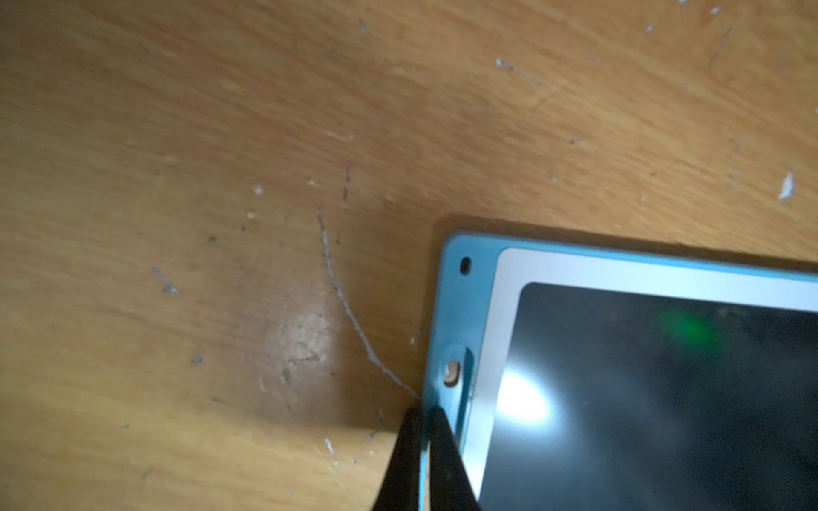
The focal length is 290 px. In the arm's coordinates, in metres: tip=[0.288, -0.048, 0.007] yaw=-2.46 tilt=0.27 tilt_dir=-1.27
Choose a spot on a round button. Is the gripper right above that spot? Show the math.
Round button: at (451, 374)
Going straight down, the gripper lands at: (417, 414)
Offset right in the picture ≈ 0.011 m
Offset up in the picture ≈ 0.015 m
Picture right, in the arm's axes = (cos(yaw), sin(yaw)) = (cos(-2.46), sin(-2.46)) = (-0.777, -0.630)
Picture up, in the arm's axes = (-sin(yaw), cos(yaw)) = (0.630, -0.777)
Move = offset right · picture right + offset up · picture up = 0.011 · (-0.777, -0.630) + 0.015 · (0.630, -0.777) = (0.001, -0.019) m
New position = tip + move = (0.288, -0.048) + (0.001, -0.019) = (0.289, -0.067) m
Length of the move = √(0.001² + (-0.019)²) = 0.019 m
Lined up (within 0.02 m)? 0.019 < 0.02, so yes
